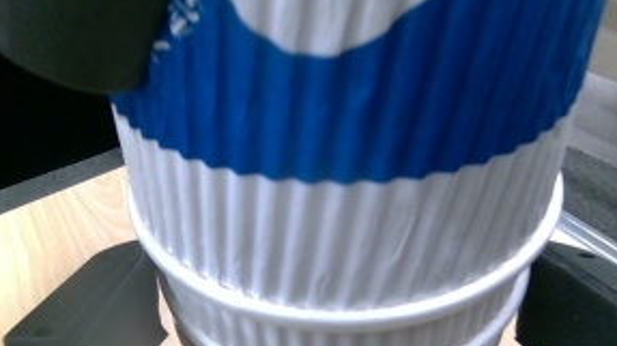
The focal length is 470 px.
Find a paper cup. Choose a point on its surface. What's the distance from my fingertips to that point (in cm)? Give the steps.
Where the fingertips would meet: pixel (333, 263), depth ≈ 11.2 cm
Paper cup: pixel (345, 119), depth ≈ 4.6 cm
Forward = object depth - fingertip depth = 4.6 - 11.2 = -6.6 cm
Right of the fingertips ≈ -0.4 cm
Down from the fingertips ≈ -1.8 cm
Straight-line distance = sqrt(forward^2 + right^2 + down^2) = sqrt((-6.6)^2 + (-0.4)^2 + (-1.8)^2) = 6.9 cm
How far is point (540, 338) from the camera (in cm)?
8.8
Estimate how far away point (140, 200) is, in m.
0.067
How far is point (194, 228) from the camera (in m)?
0.060
